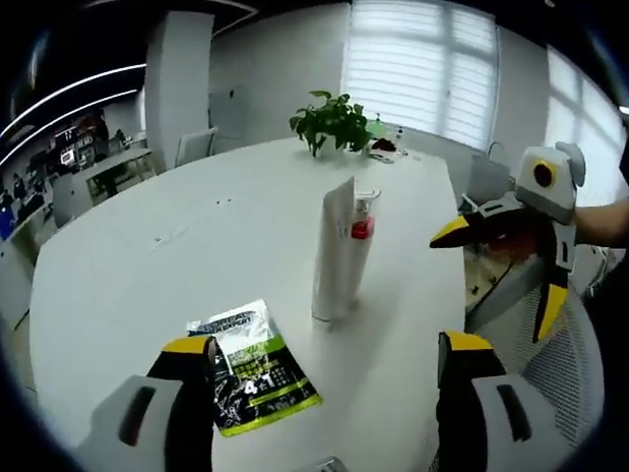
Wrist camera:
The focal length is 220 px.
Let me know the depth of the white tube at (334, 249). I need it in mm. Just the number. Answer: 177
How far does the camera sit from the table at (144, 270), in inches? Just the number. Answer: 12.4
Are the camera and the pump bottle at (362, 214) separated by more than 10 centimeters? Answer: yes
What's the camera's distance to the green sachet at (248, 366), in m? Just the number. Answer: 0.206
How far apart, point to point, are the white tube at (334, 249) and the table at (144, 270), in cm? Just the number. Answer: 37.5
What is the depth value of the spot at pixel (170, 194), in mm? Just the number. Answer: 596
